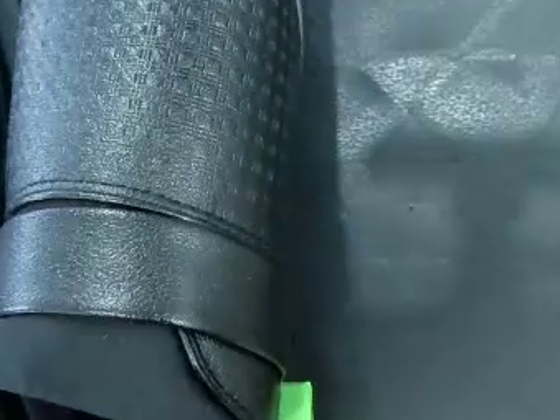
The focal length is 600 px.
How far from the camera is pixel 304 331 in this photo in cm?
21.4

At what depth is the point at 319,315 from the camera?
0.693ft

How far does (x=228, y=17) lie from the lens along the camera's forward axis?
4.95 inches

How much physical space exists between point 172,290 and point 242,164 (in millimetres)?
31

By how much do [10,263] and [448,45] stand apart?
0.147m

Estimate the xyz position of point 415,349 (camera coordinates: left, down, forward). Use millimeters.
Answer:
(-48, 48, 203)

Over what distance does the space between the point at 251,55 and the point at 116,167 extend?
0.131 feet

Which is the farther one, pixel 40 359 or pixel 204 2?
pixel 204 2

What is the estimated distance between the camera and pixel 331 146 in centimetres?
20.2

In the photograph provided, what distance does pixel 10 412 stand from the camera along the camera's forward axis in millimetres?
116

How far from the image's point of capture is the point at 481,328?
0.643 feet

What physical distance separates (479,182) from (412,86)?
0.126ft

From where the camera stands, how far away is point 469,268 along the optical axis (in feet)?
0.638

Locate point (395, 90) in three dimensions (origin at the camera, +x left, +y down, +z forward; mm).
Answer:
(-38, -40, 193)

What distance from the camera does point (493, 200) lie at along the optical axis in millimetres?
190

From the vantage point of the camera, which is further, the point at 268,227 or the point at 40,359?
the point at 268,227

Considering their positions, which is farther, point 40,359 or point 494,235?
point 494,235
